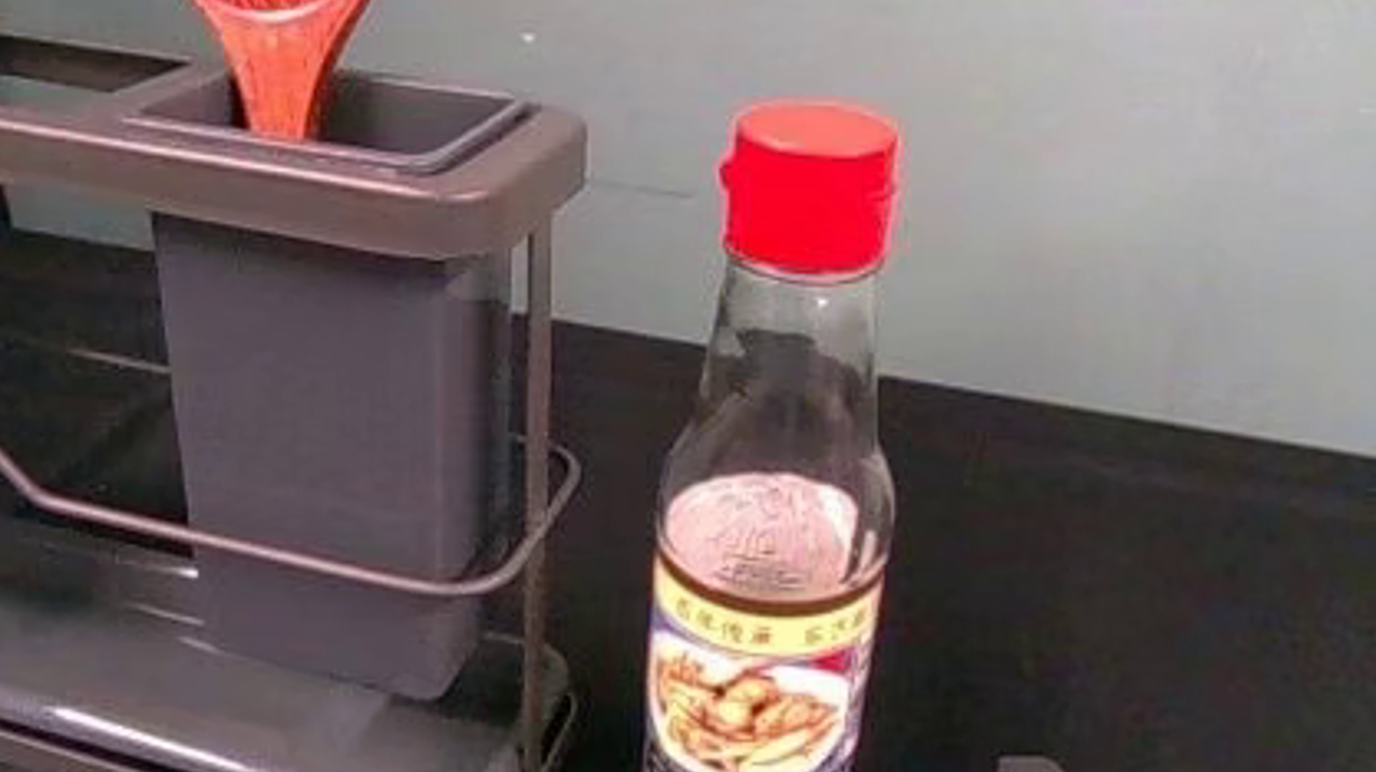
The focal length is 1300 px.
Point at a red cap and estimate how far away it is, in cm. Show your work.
Pixel: (813, 163)
Edge pixels: (727, 188), (892, 188)
Size in pixels = 892 - 727 = 165 px
Actual size: about 2.8 cm
Depth = focal length * actual size / size in pixels = 1300 * 2.8 / 165 = 22.1 cm
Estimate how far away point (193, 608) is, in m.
0.342
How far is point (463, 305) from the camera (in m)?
0.230
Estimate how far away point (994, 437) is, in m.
0.475
